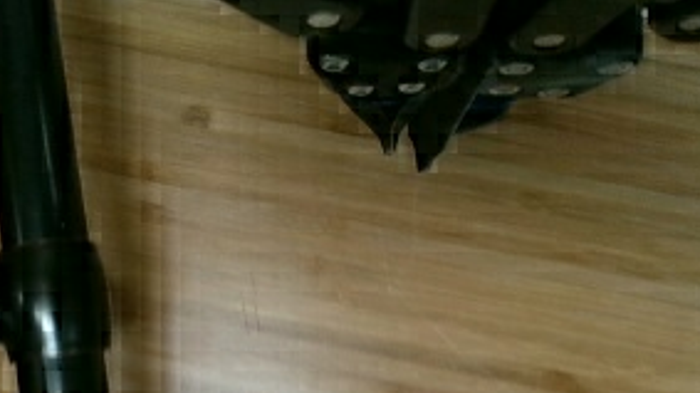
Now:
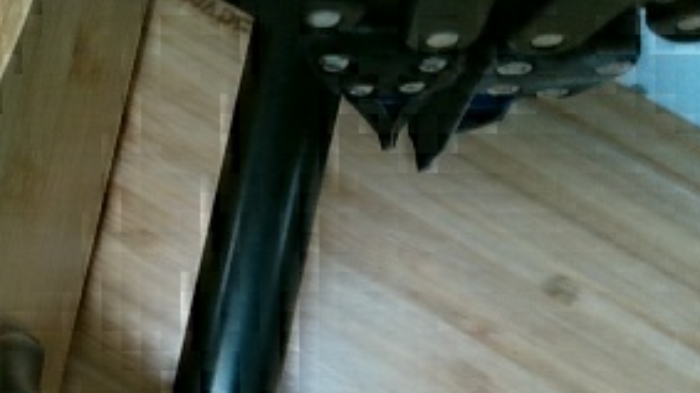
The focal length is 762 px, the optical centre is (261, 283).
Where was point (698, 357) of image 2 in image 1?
[318, 131]
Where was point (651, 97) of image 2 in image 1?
out of view
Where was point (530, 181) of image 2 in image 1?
[144, 41]
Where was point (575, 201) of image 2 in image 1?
[184, 45]
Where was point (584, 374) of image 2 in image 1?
[236, 176]
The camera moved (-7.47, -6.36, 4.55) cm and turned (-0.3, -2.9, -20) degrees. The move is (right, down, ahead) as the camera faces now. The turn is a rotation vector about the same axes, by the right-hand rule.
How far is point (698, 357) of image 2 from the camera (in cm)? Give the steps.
In image 1: (318, 131)
Lens distortion: small
With the camera's turn undone = (318, 131) rotated by (0.3, 2.9, 20) degrees = (406, 161)
Disparity in x = 406 − 698 = -292 px
Pixels from centre = 406 − 261 = 145 px
Depth = (focal length × move right − pixels from centre × move ahead) ÷ disparity = (762 × (-7.47) − 145 × 4.55) ÷ (-292) = (-5692.14 − 659.75) ÷ (-292) = -6351.89 ÷ (-292) = 21.8 cm
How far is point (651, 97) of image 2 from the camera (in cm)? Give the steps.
In image 1: out of view, so can't triangulate
Estimated depth ≈ 22.7 cm
